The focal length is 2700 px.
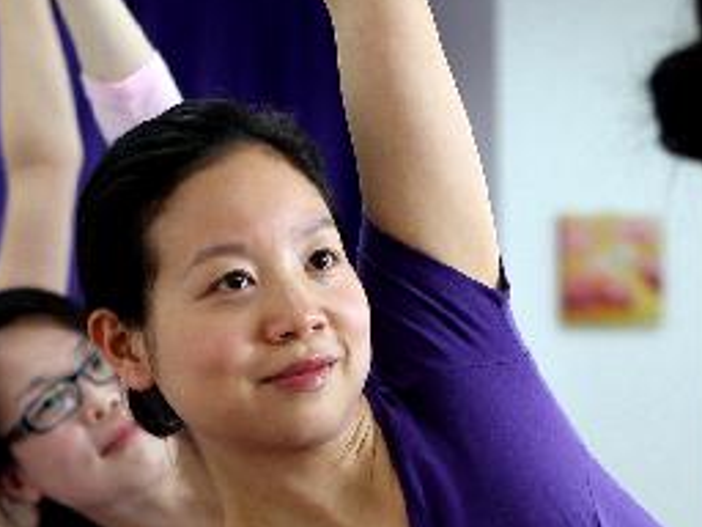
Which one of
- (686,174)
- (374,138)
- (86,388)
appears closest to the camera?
(374,138)

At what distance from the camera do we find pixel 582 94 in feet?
25.1

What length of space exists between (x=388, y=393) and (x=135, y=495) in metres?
1.18

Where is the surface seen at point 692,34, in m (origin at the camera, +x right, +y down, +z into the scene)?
(0.16, -0.11, 1.29)

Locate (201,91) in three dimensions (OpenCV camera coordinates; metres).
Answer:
(-0.45, -0.51, 8.11)

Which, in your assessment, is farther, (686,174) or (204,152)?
(686,174)

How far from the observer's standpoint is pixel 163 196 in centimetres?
211

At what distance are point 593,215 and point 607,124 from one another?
0.26 m

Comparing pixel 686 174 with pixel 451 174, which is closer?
pixel 451 174

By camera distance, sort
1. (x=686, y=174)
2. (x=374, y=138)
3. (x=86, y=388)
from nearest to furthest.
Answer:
1. (x=374, y=138)
2. (x=86, y=388)
3. (x=686, y=174)

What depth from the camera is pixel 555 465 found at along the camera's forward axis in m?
1.90

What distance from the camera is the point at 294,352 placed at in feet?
6.31

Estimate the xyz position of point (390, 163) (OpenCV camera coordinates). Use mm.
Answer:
(28, -70, 1890)

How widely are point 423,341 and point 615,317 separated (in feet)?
18.9

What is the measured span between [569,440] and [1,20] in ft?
5.57

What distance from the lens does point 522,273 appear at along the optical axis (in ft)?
24.9

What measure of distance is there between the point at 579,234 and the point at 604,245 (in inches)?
3.2

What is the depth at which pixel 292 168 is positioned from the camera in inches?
83.1

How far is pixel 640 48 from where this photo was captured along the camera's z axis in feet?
25.0

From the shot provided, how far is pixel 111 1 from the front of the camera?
283cm

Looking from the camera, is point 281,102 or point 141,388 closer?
point 141,388

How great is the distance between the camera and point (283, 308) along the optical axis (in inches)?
77.0

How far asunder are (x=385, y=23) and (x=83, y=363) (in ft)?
4.73
